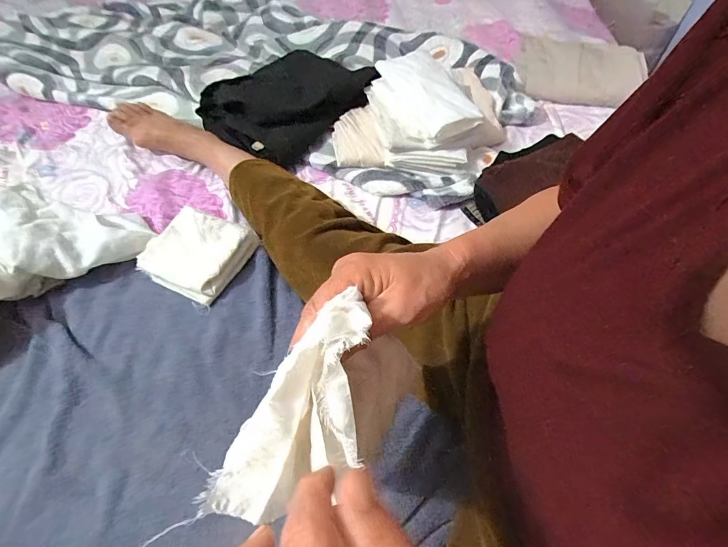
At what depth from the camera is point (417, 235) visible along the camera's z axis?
0.646 m

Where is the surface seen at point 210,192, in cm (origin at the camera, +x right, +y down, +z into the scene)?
(-28.4, -14.9, 70.9)

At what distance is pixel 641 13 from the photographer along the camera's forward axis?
146.8 cm

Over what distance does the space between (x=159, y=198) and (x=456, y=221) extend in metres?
0.523

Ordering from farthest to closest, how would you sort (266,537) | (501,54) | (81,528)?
1. (501,54)
2. (81,528)
3. (266,537)

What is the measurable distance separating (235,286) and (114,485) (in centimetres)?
27.9

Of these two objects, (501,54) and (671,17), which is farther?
(671,17)

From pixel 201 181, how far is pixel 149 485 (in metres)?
0.513

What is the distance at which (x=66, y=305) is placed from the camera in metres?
0.569

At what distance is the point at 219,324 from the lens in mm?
551

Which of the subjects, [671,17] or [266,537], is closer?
[266,537]

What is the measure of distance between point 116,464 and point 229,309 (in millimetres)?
225

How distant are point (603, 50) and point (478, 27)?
344mm

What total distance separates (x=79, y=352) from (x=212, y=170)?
39.0 centimetres

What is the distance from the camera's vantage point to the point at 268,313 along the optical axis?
55.9 cm

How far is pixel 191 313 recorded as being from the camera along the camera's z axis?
55.8cm

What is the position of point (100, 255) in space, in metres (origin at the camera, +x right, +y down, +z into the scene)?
(-0.387, -0.026, 0.562)

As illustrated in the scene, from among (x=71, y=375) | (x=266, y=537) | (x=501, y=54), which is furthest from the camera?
(x=501, y=54)

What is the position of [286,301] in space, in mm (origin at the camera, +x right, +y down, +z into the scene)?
(-115, 42, 569)

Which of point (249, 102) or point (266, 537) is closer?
point (266, 537)

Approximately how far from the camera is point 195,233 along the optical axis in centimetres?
58.8

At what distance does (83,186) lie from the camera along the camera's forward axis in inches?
27.93

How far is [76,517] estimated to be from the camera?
410mm
